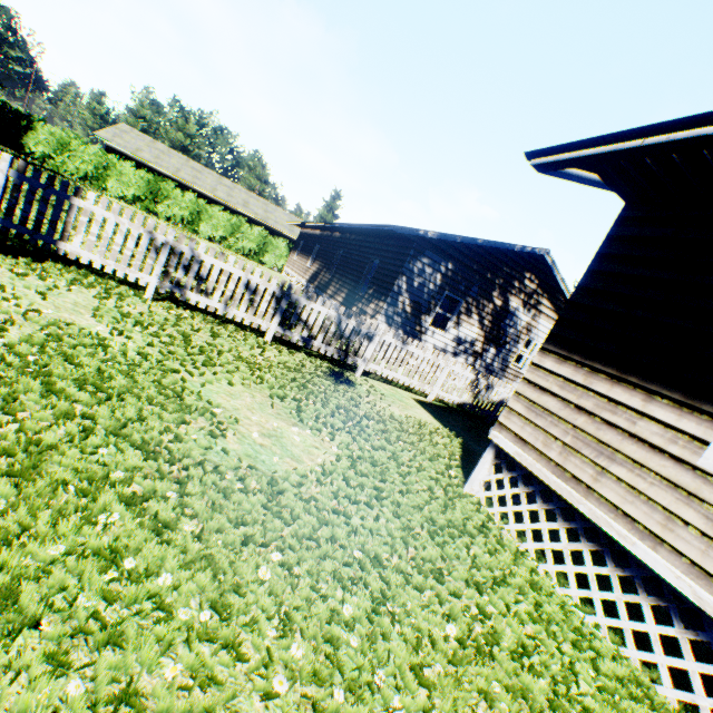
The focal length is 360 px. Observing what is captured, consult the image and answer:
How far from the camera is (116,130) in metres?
29.4

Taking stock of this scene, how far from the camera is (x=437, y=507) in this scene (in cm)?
431

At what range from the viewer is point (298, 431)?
4.65m

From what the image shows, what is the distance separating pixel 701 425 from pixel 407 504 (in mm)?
2928

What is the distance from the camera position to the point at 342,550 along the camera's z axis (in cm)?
290

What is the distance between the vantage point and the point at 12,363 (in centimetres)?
311

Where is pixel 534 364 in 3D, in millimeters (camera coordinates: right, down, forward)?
(2465, 116, 4945)

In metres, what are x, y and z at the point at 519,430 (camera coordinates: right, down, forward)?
(2.20, 1.00, 4.80)

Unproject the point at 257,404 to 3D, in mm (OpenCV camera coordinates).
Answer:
(-1333, 655, 4820)

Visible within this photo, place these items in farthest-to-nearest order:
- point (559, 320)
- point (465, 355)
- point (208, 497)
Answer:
point (465, 355) > point (559, 320) > point (208, 497)

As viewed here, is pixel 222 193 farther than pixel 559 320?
Yes

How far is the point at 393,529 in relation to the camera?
142 inches

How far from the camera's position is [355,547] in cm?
309

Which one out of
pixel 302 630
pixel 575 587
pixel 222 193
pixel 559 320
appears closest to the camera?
pixel 302 630

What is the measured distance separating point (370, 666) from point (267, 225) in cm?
3582

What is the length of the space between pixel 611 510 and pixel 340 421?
3.38m

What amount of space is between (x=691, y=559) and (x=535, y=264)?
45.2 ft

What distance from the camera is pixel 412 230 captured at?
11828 mm

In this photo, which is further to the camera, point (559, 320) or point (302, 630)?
point (559, 320)

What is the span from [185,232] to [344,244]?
14.0 metres

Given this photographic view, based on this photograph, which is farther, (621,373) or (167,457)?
(621,373)

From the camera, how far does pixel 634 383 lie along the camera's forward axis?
3832mm

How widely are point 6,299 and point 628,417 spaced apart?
7209mm
